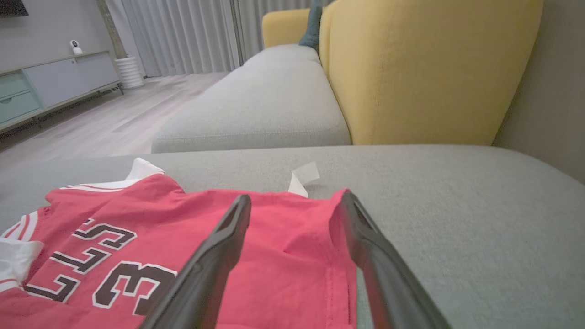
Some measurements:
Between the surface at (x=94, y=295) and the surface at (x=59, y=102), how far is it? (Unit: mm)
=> 2714
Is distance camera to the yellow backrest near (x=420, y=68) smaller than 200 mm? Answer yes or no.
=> No
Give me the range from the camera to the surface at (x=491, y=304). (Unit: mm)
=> 167
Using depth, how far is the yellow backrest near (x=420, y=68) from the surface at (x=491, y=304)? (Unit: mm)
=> 409
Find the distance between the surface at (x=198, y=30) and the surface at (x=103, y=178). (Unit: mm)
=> 3749
